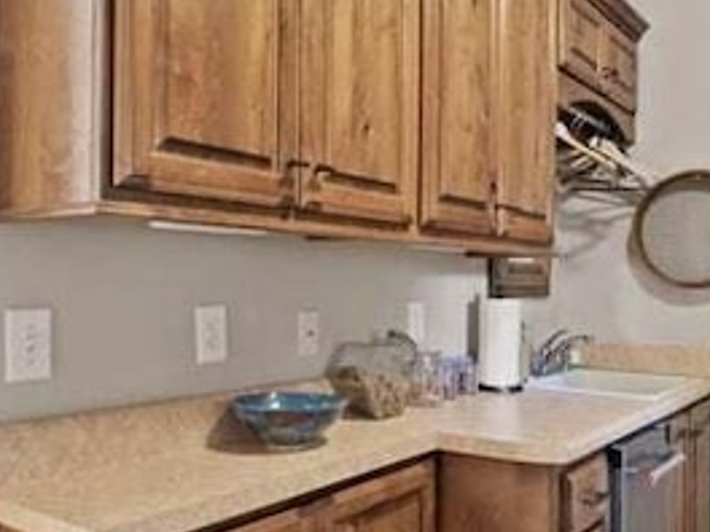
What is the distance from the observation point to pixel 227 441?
165 centimetres

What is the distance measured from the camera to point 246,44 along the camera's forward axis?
55.3 inches

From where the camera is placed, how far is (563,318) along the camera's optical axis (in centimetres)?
326

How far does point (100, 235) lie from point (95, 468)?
1.50 feet

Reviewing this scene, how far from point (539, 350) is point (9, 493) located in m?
2.21

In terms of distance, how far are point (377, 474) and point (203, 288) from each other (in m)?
0.57

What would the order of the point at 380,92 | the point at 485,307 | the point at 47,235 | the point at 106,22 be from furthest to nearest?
1. the point at 485,307
2. the point at 380,92
3. the point at 47,235
4. the point at 106,22

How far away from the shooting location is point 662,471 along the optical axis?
2127mm

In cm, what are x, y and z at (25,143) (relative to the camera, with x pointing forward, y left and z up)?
(131, 56, 20)

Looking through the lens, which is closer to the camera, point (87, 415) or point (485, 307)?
point (87, 415)

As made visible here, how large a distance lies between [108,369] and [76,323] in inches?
4.5

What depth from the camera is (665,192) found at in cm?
302

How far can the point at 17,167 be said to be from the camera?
132cm

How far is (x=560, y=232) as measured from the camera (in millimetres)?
3303

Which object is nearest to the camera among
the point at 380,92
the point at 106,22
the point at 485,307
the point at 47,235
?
the point at 106,22

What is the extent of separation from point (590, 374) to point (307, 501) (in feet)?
6.25

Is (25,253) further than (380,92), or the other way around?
(380,92)

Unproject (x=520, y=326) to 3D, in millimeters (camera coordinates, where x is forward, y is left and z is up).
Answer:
(2480, -554, -209)

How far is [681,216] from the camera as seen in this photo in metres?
2.99

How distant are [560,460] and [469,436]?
8.5 inches

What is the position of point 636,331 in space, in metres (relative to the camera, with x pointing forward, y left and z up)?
(3.06, -1.17, -0.28)

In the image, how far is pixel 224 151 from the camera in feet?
4.46

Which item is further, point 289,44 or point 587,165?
point 587,165
